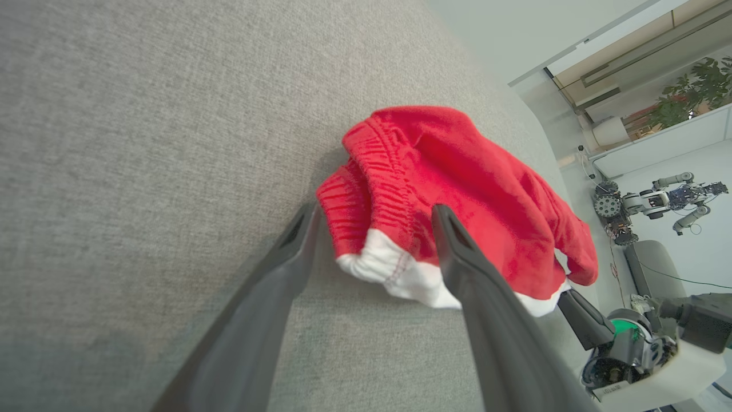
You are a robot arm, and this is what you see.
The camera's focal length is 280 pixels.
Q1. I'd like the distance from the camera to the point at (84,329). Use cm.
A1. Roughly 7.8 cm.

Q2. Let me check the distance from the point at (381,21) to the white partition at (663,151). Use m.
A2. Roughly 3.864 m.

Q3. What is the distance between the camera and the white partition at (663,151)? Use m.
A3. Roughly 2.657 m.

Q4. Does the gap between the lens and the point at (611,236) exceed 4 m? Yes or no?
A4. No.

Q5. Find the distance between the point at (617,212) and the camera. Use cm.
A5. Roughly 243.6 cm.

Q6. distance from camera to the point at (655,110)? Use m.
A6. Roughly 3.326 m.

